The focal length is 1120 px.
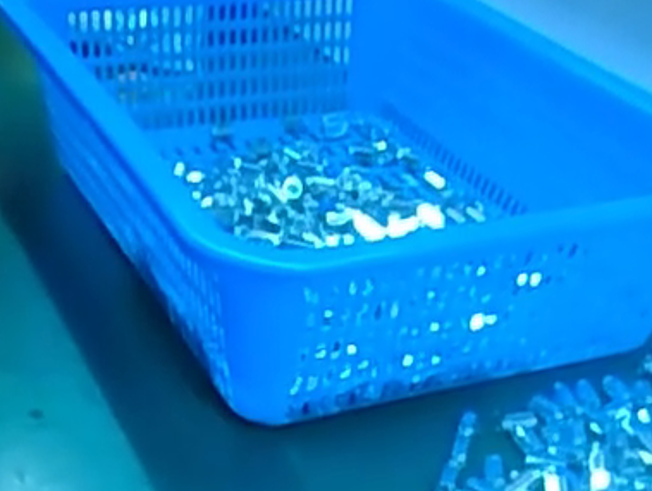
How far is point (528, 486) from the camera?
1.882 ft

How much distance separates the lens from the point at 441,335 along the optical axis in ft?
2.049

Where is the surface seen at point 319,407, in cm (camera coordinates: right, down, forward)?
(-0.4, 8.8, 60.8)

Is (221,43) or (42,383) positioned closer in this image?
(42,383)

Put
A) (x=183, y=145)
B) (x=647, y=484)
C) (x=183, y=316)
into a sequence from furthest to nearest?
1. (x=183, y=145)
2. (x=183, y=316)
3. (x=647, y=484)

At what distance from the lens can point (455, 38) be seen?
0.983m

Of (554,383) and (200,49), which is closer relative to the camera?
(554,383)

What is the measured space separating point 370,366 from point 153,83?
45.3 cm

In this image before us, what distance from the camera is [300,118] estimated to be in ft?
3.245

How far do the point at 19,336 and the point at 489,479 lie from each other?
29.1 cm

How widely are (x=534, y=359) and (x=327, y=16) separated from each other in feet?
1.400

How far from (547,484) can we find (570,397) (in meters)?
0.105

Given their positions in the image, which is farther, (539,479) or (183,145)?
(183,145)

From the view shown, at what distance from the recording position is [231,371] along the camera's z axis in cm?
58.5

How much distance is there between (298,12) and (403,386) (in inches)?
17.10

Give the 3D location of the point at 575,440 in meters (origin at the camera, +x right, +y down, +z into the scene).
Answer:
(0.137, 0.107, 0.624)

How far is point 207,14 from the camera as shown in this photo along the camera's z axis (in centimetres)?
91.7

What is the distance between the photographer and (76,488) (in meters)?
0.556

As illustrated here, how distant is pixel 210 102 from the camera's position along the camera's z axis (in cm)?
96.1

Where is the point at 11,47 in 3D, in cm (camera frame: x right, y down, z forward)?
(-28.6, -18.0, 101.4)

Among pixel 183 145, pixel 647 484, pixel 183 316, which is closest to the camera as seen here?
pixel 647 484

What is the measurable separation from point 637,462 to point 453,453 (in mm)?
96

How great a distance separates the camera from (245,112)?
982mm
